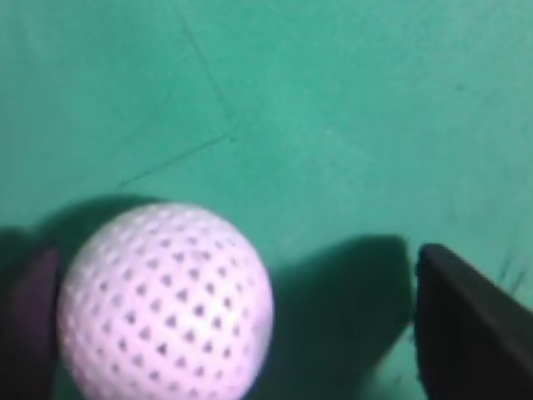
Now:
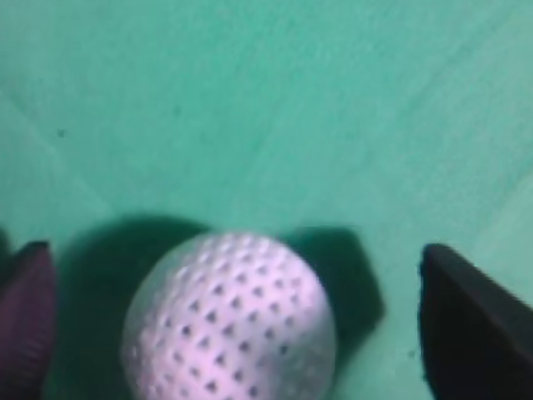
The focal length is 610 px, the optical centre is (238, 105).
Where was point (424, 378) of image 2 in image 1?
on the gripper
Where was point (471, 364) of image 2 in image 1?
on the gripper
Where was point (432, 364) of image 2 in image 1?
on the gripper
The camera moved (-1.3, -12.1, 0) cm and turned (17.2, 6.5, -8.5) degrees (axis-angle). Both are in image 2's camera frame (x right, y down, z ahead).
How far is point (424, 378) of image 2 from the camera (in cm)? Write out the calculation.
Match in image 1: it moves with the camera, so can't triangulate
Estimated depth ≈ 9.3 cm
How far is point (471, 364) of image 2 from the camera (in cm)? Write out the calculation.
Match in image 1: it moves with the camera, so can't triangulate
Estimated depth ≈ 7.7 cm
